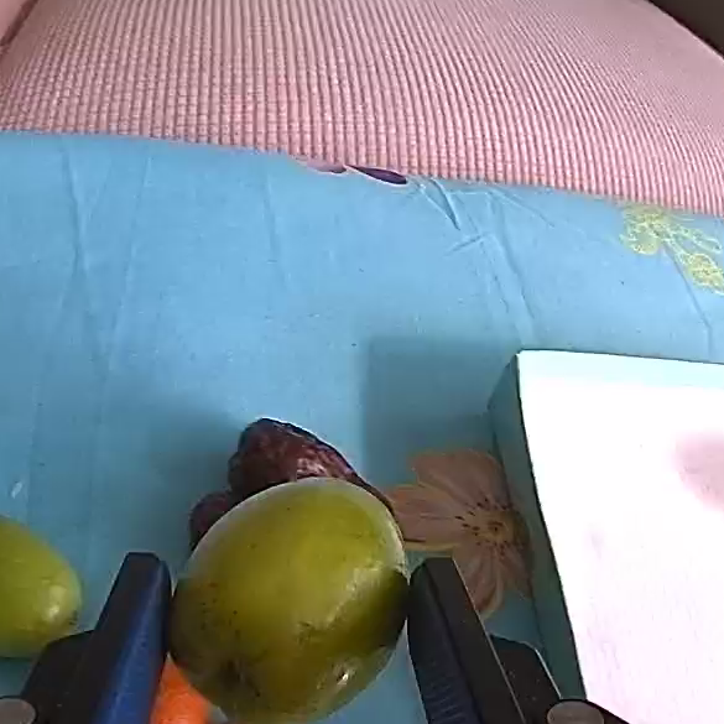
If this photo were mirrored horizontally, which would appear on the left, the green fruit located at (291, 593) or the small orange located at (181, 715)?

the green fruit

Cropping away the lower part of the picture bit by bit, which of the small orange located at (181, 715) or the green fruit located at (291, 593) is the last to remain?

the green fruit

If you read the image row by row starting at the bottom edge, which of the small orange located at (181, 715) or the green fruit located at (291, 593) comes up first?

the small orange

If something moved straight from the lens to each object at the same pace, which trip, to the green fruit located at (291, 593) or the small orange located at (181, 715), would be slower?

the small orange

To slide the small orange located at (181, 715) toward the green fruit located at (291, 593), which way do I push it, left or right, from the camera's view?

right

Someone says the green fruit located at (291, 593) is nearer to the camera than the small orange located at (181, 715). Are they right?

yes

